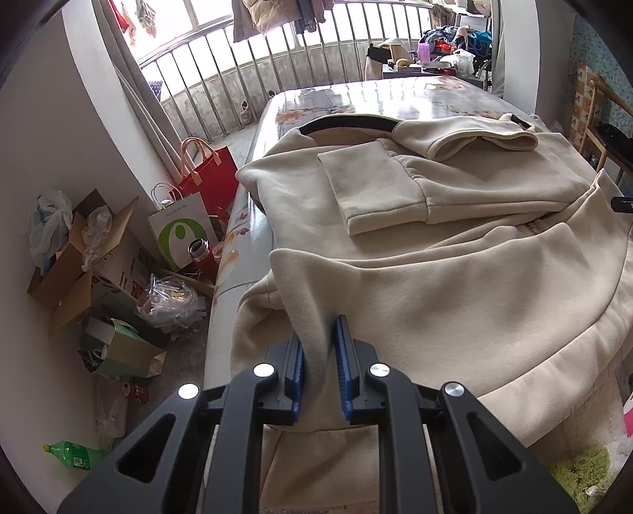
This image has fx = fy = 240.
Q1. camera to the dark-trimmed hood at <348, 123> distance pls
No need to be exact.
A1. Close to 10 inches.

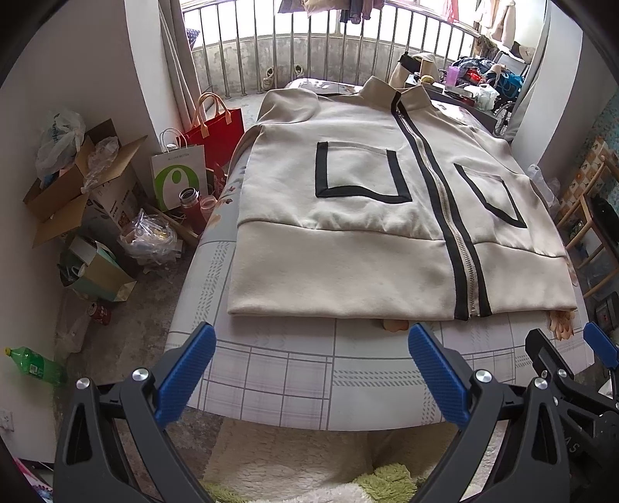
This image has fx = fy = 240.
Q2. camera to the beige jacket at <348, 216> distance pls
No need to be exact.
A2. Close to 9 inches.

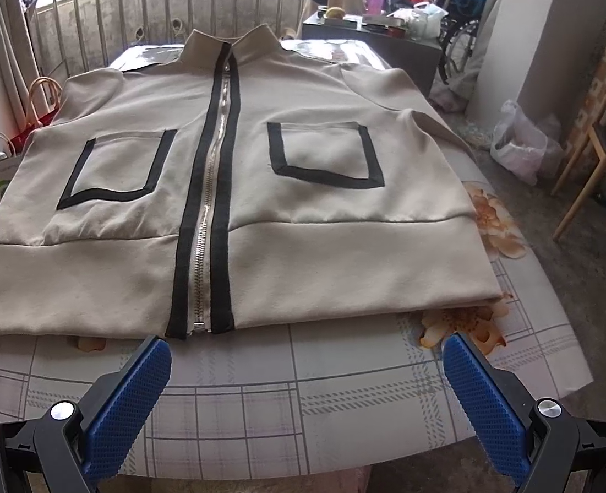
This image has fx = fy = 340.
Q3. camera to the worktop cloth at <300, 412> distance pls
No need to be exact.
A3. Close to 8 inches.

